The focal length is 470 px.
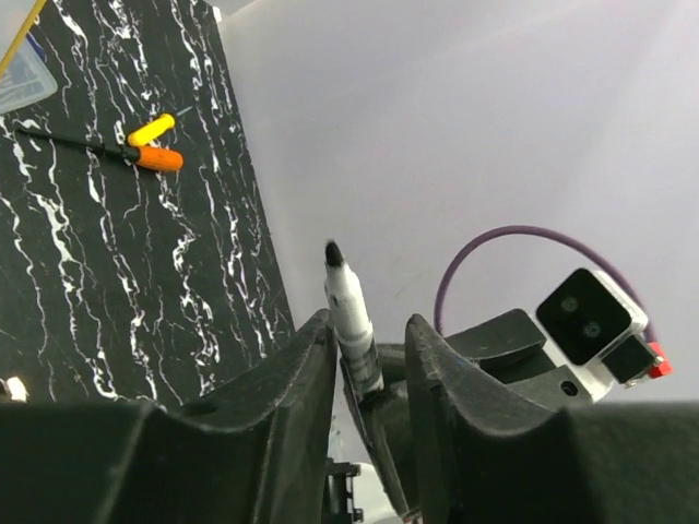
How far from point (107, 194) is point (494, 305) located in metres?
0.548

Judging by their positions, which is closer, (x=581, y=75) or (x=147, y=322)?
(x=147, y=322)

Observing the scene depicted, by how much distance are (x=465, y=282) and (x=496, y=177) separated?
0.170m

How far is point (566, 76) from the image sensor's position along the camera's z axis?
2.216 feet

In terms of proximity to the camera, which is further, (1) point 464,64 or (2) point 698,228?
(1) point 464,64

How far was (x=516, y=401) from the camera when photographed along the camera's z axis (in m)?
0.079

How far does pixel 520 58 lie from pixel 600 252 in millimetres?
314

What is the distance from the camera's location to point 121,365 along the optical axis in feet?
1.532

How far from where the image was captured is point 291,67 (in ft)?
2.726

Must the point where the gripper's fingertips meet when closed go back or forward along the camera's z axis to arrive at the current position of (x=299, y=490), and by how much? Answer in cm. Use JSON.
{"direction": "back", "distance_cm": 7.1}

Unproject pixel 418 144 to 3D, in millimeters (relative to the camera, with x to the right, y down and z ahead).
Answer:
(113, -189, 758)

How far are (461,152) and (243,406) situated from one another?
714 millimetres

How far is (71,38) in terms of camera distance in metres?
0.517

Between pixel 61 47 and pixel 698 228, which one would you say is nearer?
pixel 61 47

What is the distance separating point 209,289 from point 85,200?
192mm

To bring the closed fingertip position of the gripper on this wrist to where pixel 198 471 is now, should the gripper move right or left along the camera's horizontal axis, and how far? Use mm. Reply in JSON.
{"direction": "left", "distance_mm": 20}

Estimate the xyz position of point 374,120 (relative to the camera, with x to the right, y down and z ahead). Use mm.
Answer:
(42, -234, 783)

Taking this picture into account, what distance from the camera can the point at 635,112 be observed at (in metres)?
0.644

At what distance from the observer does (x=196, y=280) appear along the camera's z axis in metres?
0.605

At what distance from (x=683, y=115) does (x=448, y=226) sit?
0.359 meters

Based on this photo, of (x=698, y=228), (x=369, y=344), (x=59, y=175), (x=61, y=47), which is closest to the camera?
(x=369, y=344)

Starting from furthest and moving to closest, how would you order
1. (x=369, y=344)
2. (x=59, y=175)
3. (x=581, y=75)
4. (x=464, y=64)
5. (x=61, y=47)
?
(x=464, y=64)
(x=581, y=75)
(x=61, y=47)
(x=59, y=175)
(x=369, y=344)

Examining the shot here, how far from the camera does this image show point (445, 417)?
7.2cm

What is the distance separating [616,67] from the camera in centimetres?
65.0

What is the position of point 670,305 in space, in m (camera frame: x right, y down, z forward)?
(0.455, 0.061, 0.639)

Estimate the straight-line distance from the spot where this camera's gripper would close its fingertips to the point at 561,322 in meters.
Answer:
0.151

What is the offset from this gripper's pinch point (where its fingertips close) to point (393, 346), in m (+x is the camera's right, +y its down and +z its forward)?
(0.010, 0.011, 0.020)
